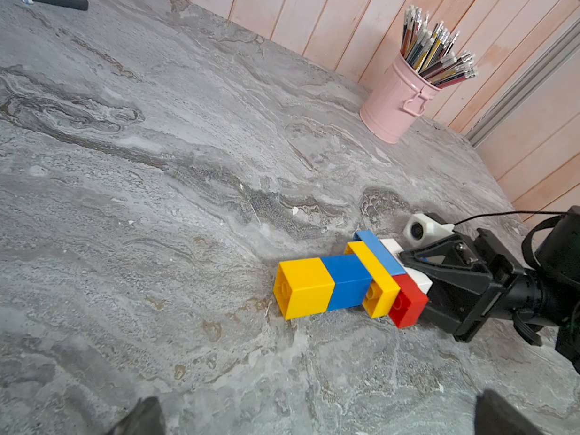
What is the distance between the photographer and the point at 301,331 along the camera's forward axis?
26.1 centimetres

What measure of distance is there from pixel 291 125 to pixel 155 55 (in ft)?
0.575

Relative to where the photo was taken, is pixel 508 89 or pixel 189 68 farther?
pixel 508 89

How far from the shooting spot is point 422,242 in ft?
1.200

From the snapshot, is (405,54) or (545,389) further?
(405,54)

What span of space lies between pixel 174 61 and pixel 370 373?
0.389 meters

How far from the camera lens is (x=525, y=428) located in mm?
70

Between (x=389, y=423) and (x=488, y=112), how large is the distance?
2.665 feet

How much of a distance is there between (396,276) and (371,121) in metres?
0.340

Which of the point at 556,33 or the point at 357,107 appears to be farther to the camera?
the point at 556,33

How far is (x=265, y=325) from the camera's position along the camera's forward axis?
251mm

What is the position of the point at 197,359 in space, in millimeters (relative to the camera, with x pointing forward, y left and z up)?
(216, 61, -89)

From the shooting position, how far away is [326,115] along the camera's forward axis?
49.8 centimetres

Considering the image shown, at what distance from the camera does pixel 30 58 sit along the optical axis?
1.002 feet

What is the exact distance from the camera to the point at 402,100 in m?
0.496

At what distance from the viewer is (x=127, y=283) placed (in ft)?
0.742

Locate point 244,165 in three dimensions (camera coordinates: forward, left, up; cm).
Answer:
(34.9, 4.7, 5.2)
